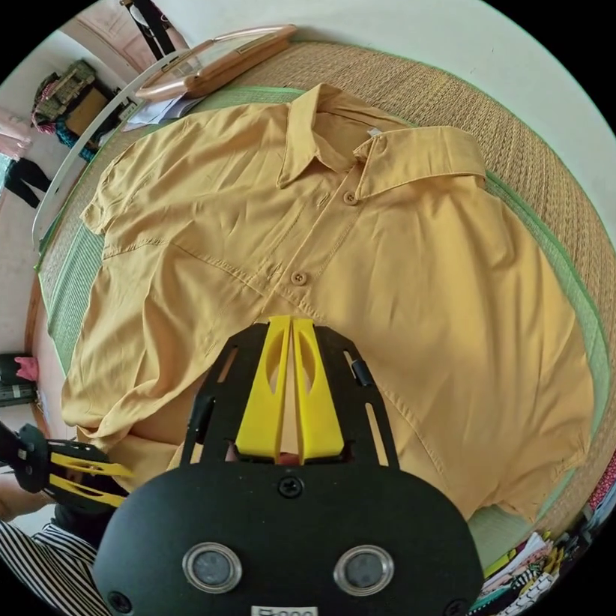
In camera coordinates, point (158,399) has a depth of 20.6 cm.
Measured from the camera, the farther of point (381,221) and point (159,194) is point (159,194).
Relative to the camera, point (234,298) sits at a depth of 21.6 cm.
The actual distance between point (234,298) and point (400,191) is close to 21.2 cm.
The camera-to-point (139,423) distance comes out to 20.8 cm.
